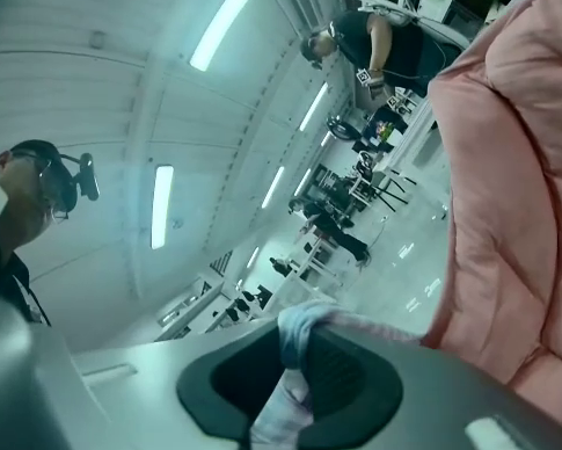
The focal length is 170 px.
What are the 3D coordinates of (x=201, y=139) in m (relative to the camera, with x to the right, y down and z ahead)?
(-1.157, -1.216, 2.284)

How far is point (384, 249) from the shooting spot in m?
2.118

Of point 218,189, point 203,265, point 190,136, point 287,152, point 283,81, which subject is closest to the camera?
point 190,136

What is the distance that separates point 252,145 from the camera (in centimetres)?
302.9

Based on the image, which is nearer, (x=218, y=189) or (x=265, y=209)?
(x=218, y=189)

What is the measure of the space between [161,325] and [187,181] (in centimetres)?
300.9

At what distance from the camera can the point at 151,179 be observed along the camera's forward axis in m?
1.950

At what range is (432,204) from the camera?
59.48 inches

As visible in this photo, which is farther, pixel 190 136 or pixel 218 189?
pixel 218 189

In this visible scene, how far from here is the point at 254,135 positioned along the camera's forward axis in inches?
114.98

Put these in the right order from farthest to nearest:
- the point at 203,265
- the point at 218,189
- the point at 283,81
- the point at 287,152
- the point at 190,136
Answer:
1. the point at 287,152
2. the point at 203,265
3. the point at 218,189
4. the point at 283,81
5. the point at 190,136

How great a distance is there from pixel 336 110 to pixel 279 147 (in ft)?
6.984

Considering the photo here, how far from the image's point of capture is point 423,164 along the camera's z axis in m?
0.856

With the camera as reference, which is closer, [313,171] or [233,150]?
[233,150]

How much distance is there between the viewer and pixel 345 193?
469.5cm

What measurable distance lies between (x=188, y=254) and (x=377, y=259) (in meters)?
3.601

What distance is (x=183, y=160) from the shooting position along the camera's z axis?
224.9 centimetres

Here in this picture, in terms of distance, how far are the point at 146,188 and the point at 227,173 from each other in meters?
1.558

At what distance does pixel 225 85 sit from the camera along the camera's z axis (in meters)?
1.990

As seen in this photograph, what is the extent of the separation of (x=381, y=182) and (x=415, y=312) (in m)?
2.115

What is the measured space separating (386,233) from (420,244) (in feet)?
3.401

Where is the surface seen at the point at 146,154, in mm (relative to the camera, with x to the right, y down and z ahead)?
(-1573, -816, 1717)

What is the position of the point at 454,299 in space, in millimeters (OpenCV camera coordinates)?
(313, 136, 213)
